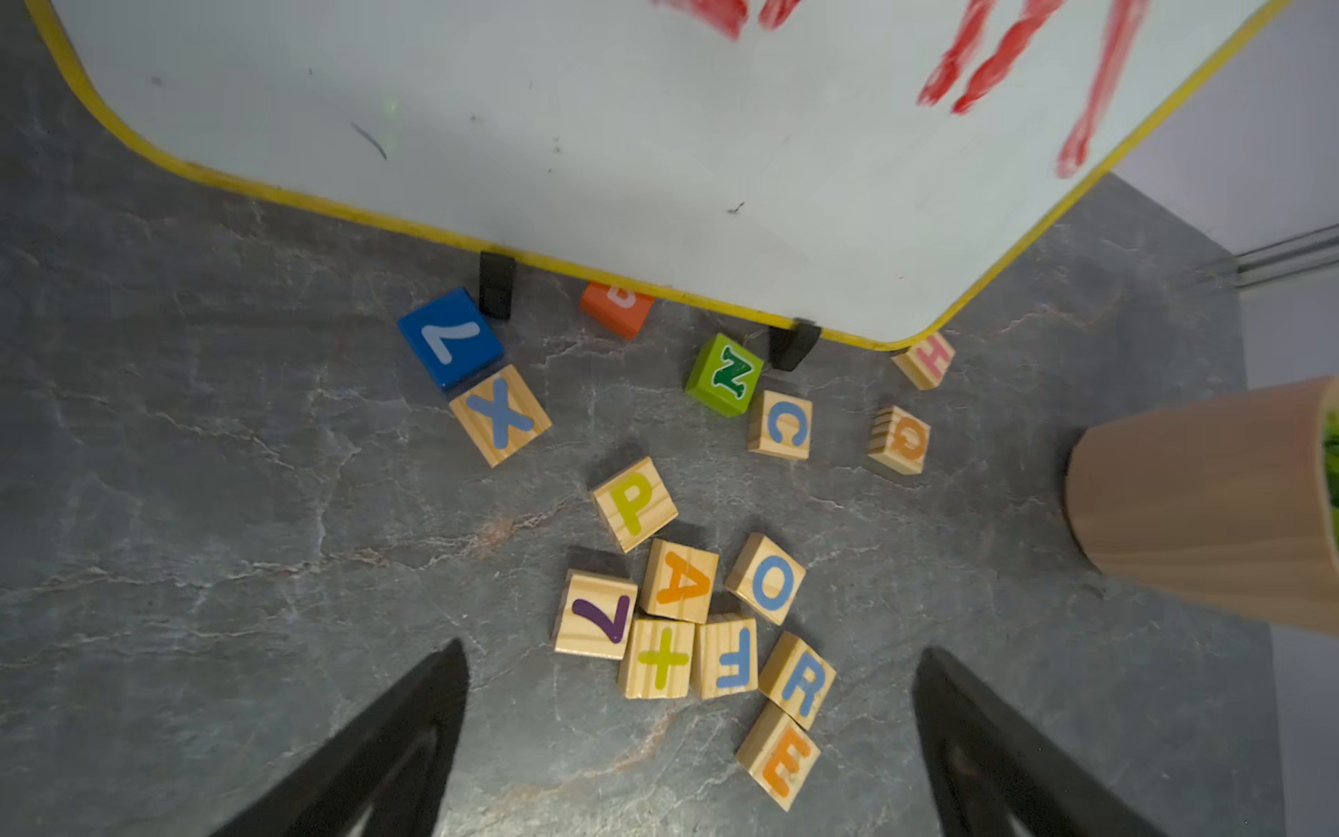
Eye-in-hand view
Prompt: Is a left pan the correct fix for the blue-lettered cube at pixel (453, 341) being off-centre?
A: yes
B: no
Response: A

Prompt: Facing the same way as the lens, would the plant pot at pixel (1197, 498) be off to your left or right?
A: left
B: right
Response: B

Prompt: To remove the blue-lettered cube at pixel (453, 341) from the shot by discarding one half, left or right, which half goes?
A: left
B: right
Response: A

